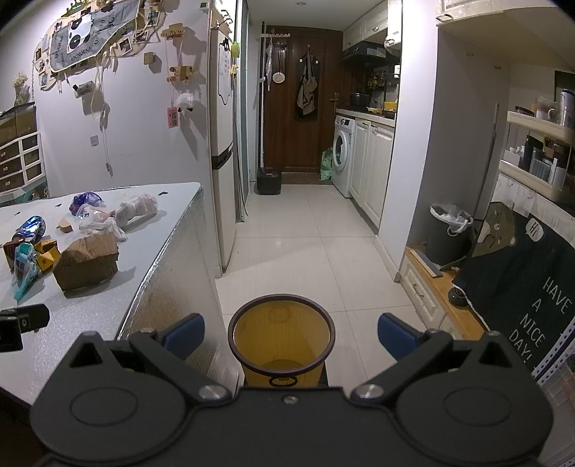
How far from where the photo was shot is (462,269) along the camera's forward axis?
3.426 feet

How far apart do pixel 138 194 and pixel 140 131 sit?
665 millimetres

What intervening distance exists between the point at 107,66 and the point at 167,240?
1.21 m

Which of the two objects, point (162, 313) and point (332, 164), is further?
point (332, 164)

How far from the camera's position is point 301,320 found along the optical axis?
713mm

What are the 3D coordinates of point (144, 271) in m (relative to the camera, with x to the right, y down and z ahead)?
(-0.234, 0.034, 0.372)

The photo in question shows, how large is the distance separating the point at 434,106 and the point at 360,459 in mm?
1394

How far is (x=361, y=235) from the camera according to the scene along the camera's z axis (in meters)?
2.07

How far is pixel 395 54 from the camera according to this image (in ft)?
4.89

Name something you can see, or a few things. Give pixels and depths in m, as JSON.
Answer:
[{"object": "yellow bin", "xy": [282, 338], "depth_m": 0.757}]

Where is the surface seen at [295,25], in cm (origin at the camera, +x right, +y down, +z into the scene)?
(1.3, -264.8, 234.3)

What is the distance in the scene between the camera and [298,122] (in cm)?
301.3

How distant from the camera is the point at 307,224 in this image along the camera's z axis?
218.5 cm

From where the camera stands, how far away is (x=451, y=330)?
3.270ft

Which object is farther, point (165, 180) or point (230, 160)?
point (230, 160)

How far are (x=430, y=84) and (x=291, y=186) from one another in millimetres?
2112

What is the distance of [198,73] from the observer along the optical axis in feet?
3.17

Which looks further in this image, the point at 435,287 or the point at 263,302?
the point at 435,287
